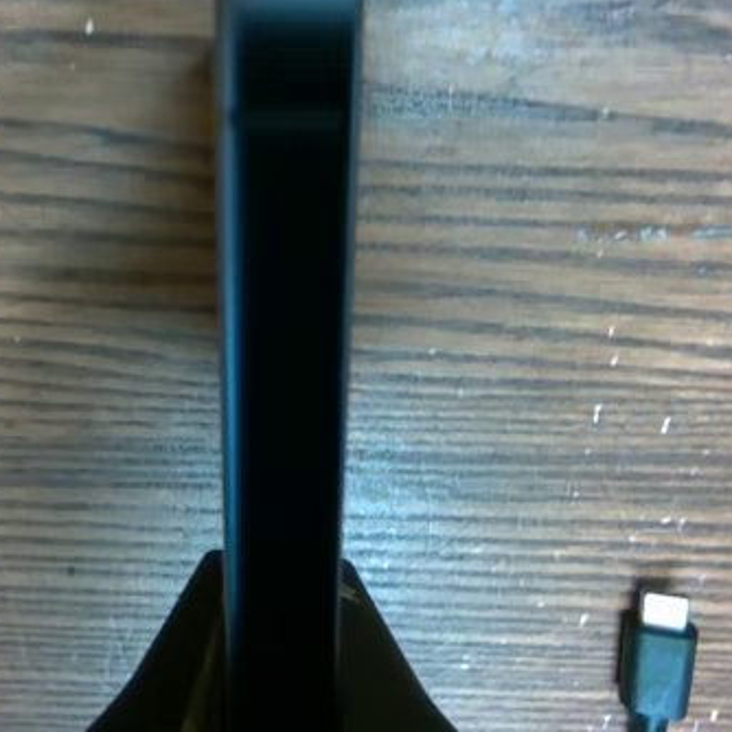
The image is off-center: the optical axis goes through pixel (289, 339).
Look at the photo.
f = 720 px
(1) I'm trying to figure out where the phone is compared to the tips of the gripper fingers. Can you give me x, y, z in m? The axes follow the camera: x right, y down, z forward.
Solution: (0.001, -0.038, -0.047)
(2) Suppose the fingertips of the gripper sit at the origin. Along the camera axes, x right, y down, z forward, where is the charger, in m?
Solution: (0.071, 0.025, 0.038)
